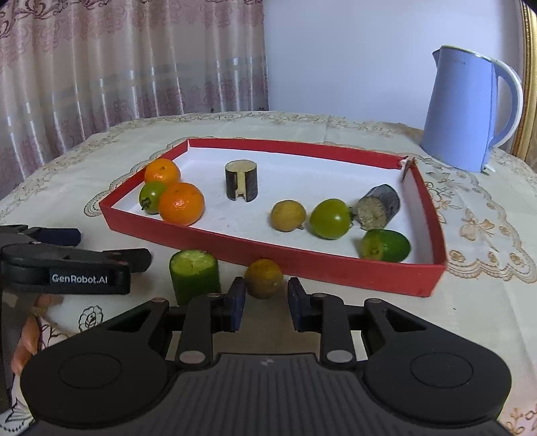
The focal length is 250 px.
- If a fog effect that thickens with distance were added to this image, which of the green tomato near x=331, y=221 or the blue kettle would look more washed out? Return JSON.
- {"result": "the blue kettle"}
- After flipping this image so top swaps with bottom, is the blue kettle on the left or right? Return JSON.
- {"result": "right"}
- Which way should the gripper drift, left or right, to bump into the blue kettle? Return JSON.
- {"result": "right"}
- Does the green tomato near x=331, y=221 fail to be nearer the lens than the blue kettle? Return JSON.
- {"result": "no"}
- Does moving the green tomato near x=331, y=221 leftward, as the camera sees it, eat into the gap between it and the dark cut cylinder near x=241, y=173? Return JSON.
- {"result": "yes"}
- Leave the leftmost of the two items and take the other. Which one gets taken, the dark cut cylinder near x=241, y=173 or the green tomato near x=331, y=221? Return JSON.
- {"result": "the green tomato"}
